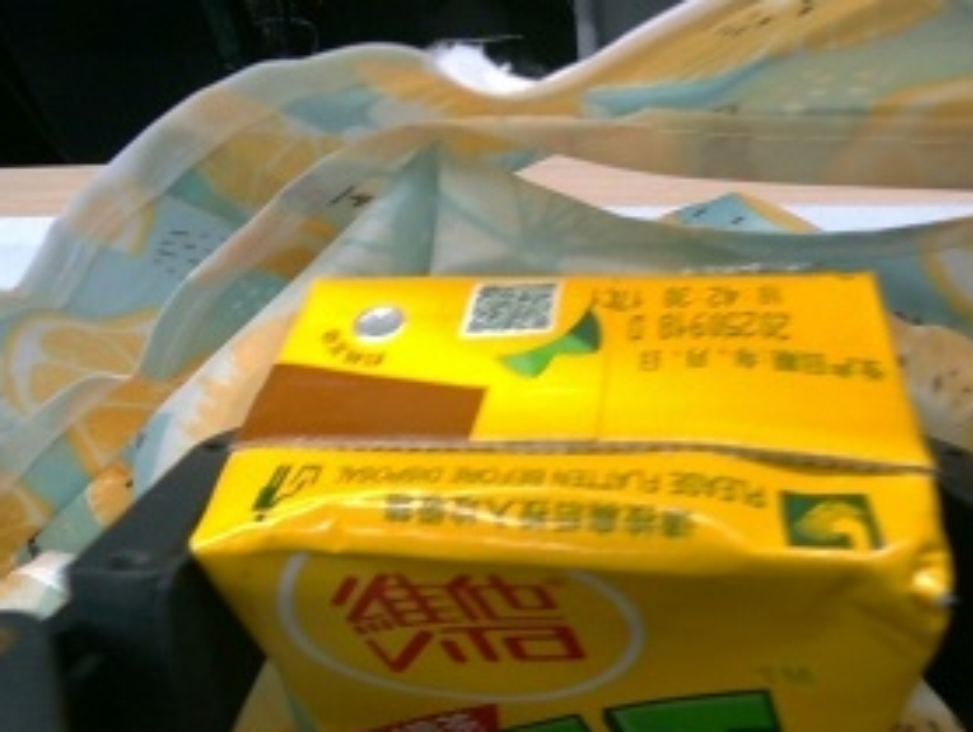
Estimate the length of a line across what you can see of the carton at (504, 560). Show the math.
True size ≈ 5.8 cm
Opposite edges: (205, 565), (946, 555)
Size in pixels = √((946 − 205)² + (565 − 555)²) = 741 px
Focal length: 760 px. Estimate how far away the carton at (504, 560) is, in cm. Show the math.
Distance = focal length × true size / size in pixels = 760 × 5.8 / 741 = 5.9 cm
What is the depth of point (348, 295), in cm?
8.1
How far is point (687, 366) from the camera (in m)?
0.069
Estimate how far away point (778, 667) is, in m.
0.062
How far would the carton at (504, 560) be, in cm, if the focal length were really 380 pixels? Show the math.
Distance = focal length × true size / size in pixels = 380 × 5.8 / 741 = 3.0 cm
